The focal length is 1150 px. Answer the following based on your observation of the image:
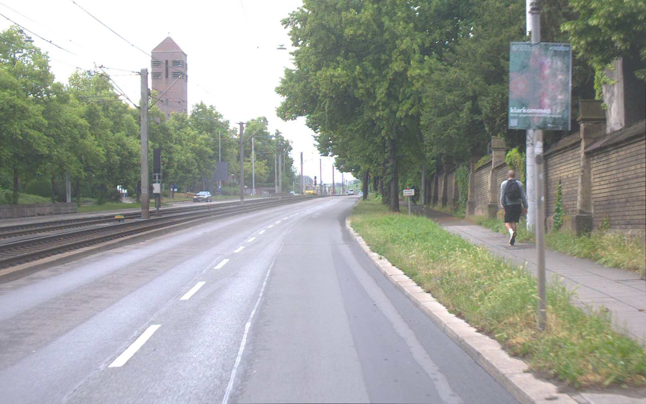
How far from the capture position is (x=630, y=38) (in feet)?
62.8

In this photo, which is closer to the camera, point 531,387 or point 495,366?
point 531,387

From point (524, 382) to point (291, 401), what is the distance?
71.6 inches

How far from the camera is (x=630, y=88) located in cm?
2268

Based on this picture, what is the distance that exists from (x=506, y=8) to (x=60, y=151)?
1501 inches

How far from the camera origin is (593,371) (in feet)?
28.2

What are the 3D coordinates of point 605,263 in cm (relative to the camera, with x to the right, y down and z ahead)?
(519, 120, 2104)

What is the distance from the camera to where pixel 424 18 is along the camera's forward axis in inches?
2268

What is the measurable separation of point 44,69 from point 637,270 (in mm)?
63382

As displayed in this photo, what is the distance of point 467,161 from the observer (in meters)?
59.2

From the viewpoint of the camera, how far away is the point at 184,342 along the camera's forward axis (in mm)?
12116

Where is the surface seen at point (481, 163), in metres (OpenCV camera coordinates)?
(7.02, -1.48, 50.35)

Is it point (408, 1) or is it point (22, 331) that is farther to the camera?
point (408, 1)

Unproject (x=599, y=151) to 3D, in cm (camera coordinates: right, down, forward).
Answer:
(579, -95, 2392)

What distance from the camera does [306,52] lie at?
60332 millimetres

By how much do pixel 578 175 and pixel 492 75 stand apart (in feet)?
75.4

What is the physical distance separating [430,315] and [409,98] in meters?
41.1

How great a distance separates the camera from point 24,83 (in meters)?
68.4

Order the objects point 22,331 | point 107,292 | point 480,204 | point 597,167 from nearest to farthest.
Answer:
point 22,331 → point 107,292 → point 597,167 → point 480,204

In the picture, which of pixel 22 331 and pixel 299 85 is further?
pixel 299 85

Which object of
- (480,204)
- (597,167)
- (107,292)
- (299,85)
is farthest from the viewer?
(299,85)

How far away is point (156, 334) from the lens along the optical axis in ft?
41.7

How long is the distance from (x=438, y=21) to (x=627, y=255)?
39007mm
